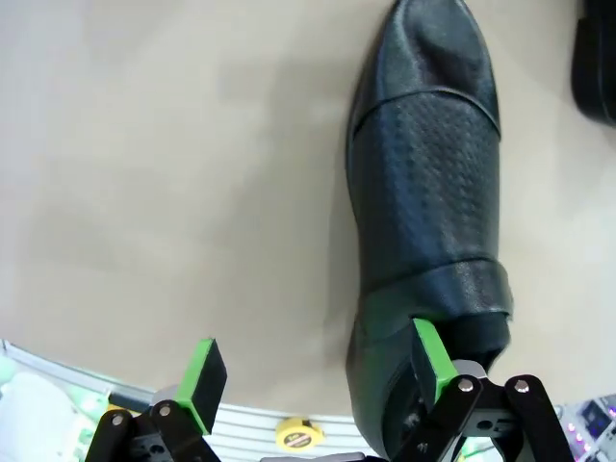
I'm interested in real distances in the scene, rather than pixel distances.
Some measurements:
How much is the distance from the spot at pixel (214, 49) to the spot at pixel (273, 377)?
21.6 cm.
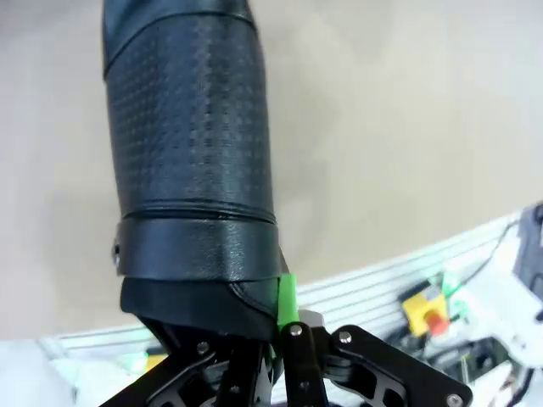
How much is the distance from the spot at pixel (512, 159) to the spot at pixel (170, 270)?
39.6 cm.
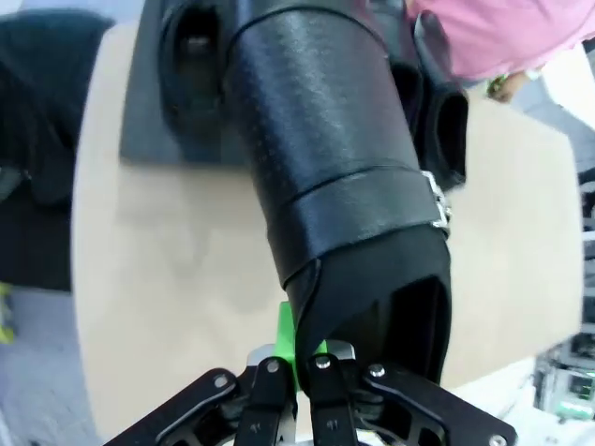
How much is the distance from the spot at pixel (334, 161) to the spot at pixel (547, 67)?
116.5 cm.
